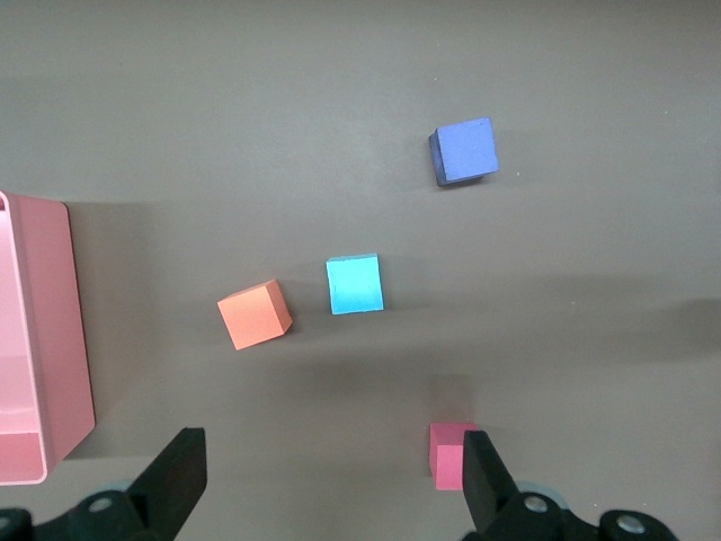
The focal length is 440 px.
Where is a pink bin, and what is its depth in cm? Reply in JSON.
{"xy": [46, 399], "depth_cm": 47.6}
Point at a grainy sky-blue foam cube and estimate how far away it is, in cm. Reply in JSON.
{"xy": [354, 275], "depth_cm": 48.9}
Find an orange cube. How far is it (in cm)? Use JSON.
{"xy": [256, 315], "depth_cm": 49.3}
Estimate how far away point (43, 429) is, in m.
0.47
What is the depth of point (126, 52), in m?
0.52
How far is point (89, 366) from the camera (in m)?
0.57
